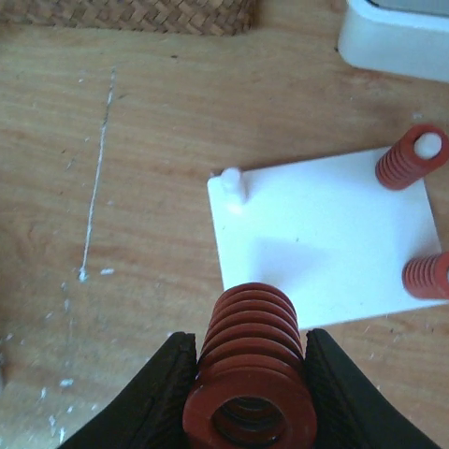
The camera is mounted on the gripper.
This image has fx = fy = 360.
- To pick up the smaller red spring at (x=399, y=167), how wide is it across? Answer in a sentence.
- Measured across, the smaller red spring at (x=399, y=167) comes to 3 centimeters.
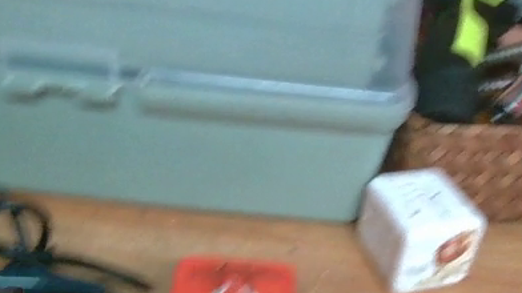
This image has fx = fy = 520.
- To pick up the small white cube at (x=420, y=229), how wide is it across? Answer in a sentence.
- Measured across, the small white cube at (x=420, y=229) comes to 8 centimeters.
